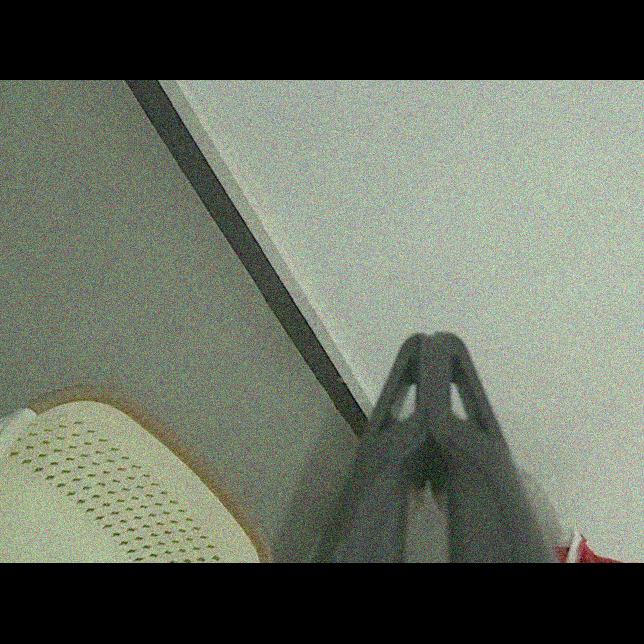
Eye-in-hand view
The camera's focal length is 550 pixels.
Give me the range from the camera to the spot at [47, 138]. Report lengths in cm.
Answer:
About 58.1 centimeters
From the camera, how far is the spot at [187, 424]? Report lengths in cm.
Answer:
About 65.3 centimeters
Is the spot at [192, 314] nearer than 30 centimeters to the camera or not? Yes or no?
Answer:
No
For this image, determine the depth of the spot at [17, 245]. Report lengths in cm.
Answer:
About 53.5 centimeters
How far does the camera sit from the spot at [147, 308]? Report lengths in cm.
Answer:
About 64.3 centimeters
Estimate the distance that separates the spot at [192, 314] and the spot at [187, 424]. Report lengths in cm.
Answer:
About 13.3 centimeters
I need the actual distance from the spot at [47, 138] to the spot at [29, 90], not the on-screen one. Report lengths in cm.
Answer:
About 4.7 centimeters
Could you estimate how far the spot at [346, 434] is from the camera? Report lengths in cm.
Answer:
About 91.4 centimeters
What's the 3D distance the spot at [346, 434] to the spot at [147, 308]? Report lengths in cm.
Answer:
About 41.2 centimeters
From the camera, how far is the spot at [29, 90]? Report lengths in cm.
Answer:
About 57.4 centimeters
